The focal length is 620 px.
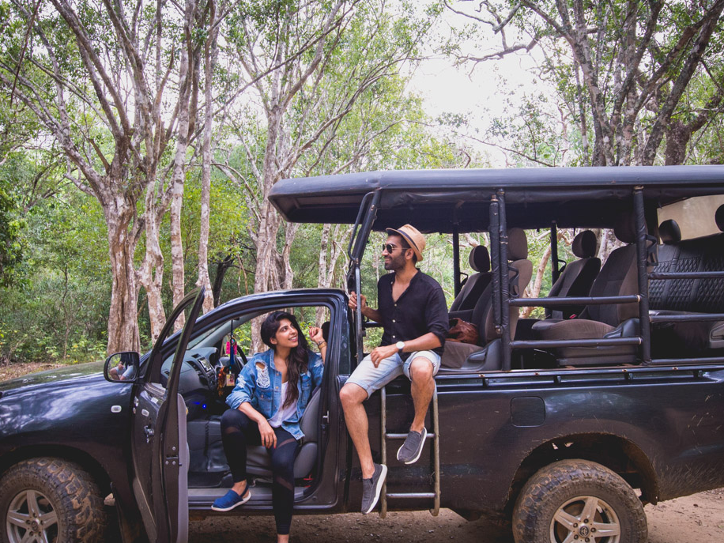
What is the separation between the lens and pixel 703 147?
624 inches

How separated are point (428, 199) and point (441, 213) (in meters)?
1.59

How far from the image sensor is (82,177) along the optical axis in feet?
73.9

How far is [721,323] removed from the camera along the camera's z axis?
4.07m

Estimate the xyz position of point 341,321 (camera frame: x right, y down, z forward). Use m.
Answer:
(-0.13, 0.32, 4.00)

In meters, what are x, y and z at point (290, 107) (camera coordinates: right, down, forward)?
(-2.44, -5.59, 21.50)

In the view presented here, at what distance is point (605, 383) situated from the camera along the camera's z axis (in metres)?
3.83

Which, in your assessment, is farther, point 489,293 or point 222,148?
point 222,148

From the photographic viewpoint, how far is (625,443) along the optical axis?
389 cm

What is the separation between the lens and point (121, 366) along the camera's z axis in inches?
160

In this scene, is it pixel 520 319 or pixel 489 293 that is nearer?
pixel 489 293

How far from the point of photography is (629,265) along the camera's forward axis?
15.9 feet

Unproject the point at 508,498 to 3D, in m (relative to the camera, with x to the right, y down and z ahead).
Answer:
(0.94, 1.46, 3.98)

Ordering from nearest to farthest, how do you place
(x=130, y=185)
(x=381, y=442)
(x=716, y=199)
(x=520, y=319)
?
(x=381, y=442), (x=716, y=199), (x=520, y=319), (x=130, y=185)

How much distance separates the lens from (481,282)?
6005 mm

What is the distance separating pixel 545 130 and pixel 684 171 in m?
14.4

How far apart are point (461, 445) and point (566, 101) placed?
485 inches

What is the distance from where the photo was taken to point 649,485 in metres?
3.93

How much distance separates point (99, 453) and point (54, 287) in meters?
22.2

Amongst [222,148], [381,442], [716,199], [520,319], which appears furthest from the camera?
[222,148]

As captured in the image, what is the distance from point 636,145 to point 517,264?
7.88m

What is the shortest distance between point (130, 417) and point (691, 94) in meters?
15.9
